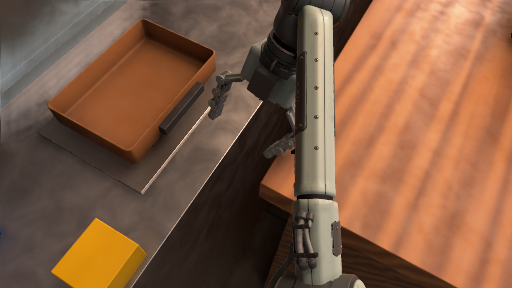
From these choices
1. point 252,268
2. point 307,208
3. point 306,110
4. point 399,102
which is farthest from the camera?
point 252,268

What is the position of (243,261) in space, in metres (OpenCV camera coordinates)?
(-0.052, 0.484, 1.502)

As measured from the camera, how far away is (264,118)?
0.82m

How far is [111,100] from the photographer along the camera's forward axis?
68.5 cm

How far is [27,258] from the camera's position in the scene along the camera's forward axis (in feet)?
1.84

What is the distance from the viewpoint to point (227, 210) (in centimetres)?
90.8

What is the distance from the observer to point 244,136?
0.73 m

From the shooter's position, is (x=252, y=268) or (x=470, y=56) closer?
(x=470, y=56)

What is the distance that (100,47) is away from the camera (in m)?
0.79

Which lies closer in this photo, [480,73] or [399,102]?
[399,102]

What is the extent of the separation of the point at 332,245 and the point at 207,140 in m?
0.41

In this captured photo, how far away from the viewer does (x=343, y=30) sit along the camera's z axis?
1.28 metres

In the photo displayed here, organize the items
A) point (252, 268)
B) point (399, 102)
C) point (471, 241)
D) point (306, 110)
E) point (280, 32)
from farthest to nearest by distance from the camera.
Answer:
point (252, 268) → point (399, 102) → point (471, 241) → point (280, 32) → point (306, 110)

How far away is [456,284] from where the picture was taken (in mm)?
474

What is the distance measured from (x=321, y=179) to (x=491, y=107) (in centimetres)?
46.3

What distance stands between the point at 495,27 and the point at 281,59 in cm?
55.4

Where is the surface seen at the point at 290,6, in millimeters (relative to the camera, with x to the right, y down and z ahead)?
(38, -151, 399)

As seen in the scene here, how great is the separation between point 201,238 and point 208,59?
0.38 meters

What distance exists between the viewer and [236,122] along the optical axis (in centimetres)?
70.9

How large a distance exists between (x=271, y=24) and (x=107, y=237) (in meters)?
0.59

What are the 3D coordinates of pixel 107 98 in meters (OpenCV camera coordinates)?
(-0.280, -0.086, 0.687)

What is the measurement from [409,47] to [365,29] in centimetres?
9.0
